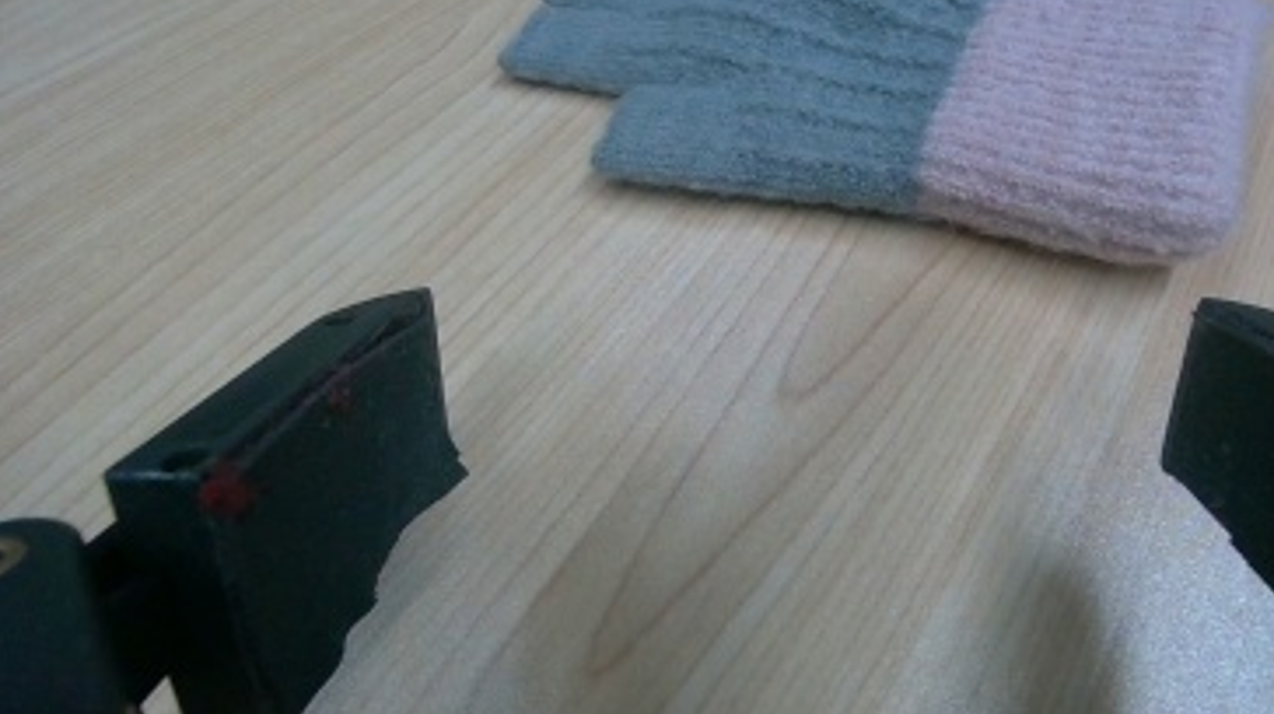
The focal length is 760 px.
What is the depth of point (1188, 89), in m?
0.135
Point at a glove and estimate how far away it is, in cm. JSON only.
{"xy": [855, 61], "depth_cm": 15.9}
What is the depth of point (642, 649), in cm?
10.5
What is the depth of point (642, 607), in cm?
10.8
